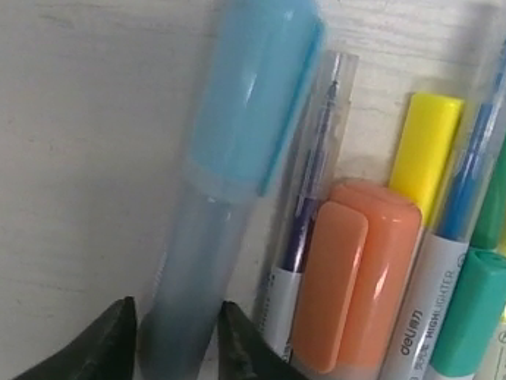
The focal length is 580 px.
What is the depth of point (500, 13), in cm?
13.1
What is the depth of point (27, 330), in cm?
15.7
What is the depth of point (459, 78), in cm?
13.6
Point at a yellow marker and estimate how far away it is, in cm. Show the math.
Location: (431, 118)
Edges: (409, 198), (439, 96)
Apparent size = √((439 - 409)² + (198 - 96)²) = 106 px
Actual size ≈ 2.4 cm
Distance = focal length × actual size / apparent size = 580 × 2.4 / 106 = 13.1 cm
